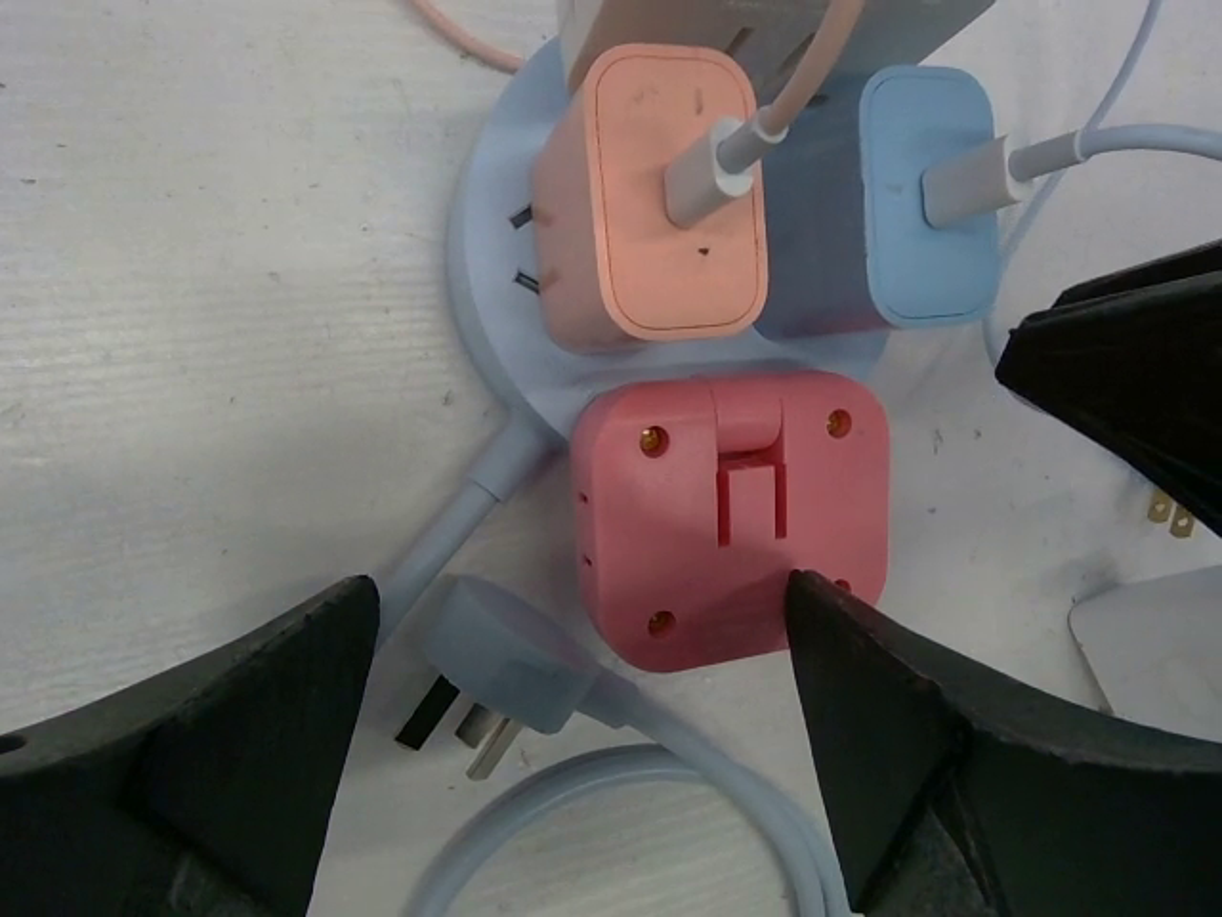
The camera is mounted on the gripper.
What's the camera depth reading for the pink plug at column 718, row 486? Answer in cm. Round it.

14 centimeters

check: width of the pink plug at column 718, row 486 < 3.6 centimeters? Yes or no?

no

